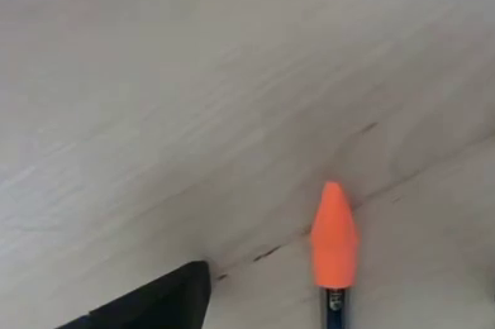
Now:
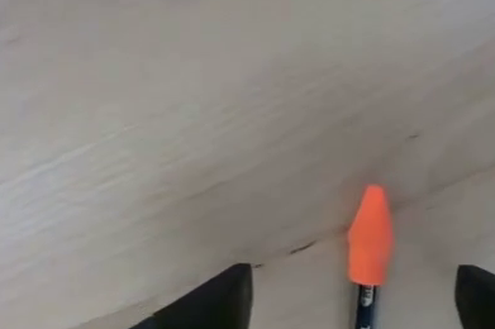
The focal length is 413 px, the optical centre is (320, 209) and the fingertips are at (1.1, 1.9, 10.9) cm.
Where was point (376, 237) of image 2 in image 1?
[338, 237]
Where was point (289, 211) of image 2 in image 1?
[248, 217]
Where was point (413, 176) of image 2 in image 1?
[375, 168]
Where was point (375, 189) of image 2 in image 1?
[332, 186]
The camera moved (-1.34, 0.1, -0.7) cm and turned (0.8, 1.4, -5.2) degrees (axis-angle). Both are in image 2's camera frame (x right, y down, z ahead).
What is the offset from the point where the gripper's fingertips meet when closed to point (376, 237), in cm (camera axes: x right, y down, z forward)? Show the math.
Match in image 1: (338, 237)
Lens distortion: small
With the camera's turn undone = (338, 237) rotated by (-0.8, -1.4, 5.2) degrees = (325, 244)
Parallax in x = 325 − 376 = -51 px
Pixels from centre = 325 − 320 = 5 px
Depth = (focal length × move right − pixels from centre × move ahead) / parallax = (413 × (-1.34) − 5 × (-0.7)) / (-51) = (-553.42 − (-3.5)) / (-51) = -549.92 / (-51) = 10.8 cm
Right of the camera = (x − centre x) × depth / focal length = (376 − 320) × 10.8 / 413 = 1.5 cm
Down from the camera = (y − centre y) × depth / focal length = (237 − 209) × 10.8 / 413 = 0.7 cm
Offset = (right, down, depth) − fingertips = (1.5, 0.7, 10.8) − (1.1, 1.9, 10.9) = (0.4, -1.2, -0.1) cm
Between the fingers? maybe
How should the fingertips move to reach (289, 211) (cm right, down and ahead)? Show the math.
Match in image 1: (248, 217)
Lens distortion: small
With the camera's turn undone = (248, 217) rotated by (-0.8, -1.4, 5.2) degrees = (237, 216)
Parallax in x = 237 − 289 = -52 px
Pixels from centre = 237 − 320 = -83 px
Depth = (focal length × move right − pixels from centre × move ahead) / parallax = (413 × (-1.34) − (-83) × (-0.7)) / (-52) = (-553.42 − 58.1) / (-52) = -611.52 / (-52) = 11.8 cm
Right of the camera = (x − centre x) × depth / focal length = (289 − 320) × 11.8 / 413 = -0.9 cm
Down from the camera = (y − centre y) × depth / focal length = (211 − 209) × 11.8 / 413 = 0.1 cm
Offset = (right, down, depth) − fingertips = (-0.9, 0.1, 11.8) − (1.1, 1.9, 10.9) = (-2.0, -1.8, 0.9) cm
Between the fingers? maybe
